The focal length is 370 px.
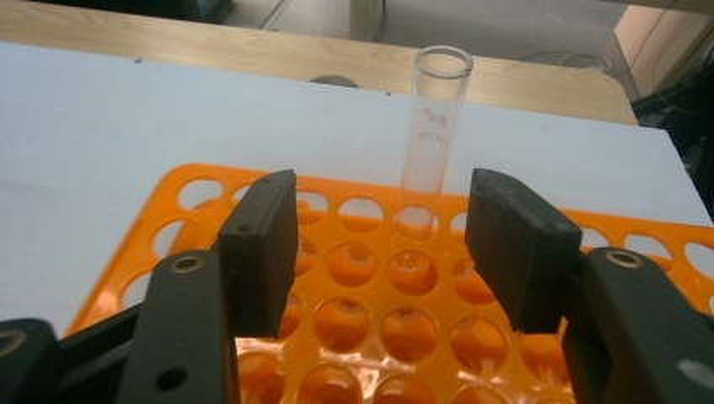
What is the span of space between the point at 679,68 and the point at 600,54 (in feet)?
1.347

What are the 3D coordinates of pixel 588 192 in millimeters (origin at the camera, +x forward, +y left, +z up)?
(220, -141, 5)

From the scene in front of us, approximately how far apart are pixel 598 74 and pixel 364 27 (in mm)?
1267

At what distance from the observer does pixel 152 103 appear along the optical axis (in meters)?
0.260

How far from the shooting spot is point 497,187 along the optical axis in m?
0.094

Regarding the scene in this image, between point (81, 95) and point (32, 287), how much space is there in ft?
0.505

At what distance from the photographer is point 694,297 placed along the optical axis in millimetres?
129

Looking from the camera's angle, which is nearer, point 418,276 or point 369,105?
point 418,276

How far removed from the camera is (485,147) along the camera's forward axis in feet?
0.792

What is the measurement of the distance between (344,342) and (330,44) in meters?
0.305

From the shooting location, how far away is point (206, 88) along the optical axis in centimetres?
27.2

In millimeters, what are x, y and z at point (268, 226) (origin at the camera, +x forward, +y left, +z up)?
(74, 18, -5)

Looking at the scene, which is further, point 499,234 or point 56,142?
point 56,142

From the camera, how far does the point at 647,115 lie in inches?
43.84

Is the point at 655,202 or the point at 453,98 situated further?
the point at 655,202

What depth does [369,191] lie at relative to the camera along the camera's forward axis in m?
0.154

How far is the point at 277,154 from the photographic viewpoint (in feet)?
0.764
